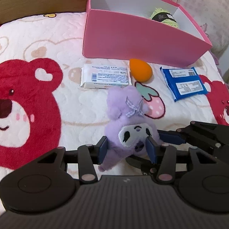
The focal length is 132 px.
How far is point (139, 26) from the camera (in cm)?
18.3
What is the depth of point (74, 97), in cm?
20.3
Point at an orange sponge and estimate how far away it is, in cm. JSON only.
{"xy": [140, 70], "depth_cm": 23.2}
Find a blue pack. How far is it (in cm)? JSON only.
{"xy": [184, 84], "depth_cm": 28.0}
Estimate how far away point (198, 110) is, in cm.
27.9
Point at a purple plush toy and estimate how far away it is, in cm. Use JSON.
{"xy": [128, 121], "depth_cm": 15.6}
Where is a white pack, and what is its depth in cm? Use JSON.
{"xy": [105, 78], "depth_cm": 21.5}
